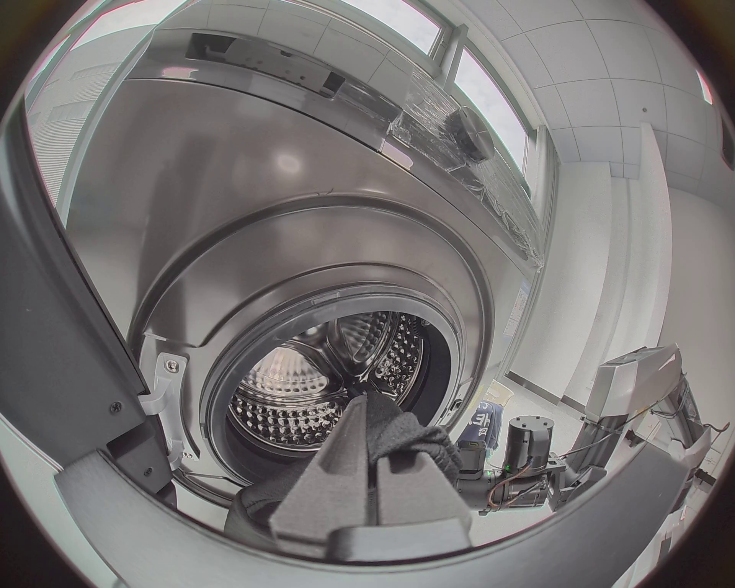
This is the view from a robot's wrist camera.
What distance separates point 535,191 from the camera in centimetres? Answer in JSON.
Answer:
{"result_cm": 147.6}
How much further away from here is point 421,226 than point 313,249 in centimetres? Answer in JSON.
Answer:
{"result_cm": 3.4}
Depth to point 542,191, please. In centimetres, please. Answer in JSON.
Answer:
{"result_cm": 142.6}
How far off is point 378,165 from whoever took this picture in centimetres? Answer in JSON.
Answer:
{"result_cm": 13.6}
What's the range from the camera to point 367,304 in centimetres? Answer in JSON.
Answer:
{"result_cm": 16.7}
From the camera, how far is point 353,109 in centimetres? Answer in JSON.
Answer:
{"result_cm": 11.2}
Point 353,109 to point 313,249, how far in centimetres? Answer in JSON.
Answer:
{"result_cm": 10.9}
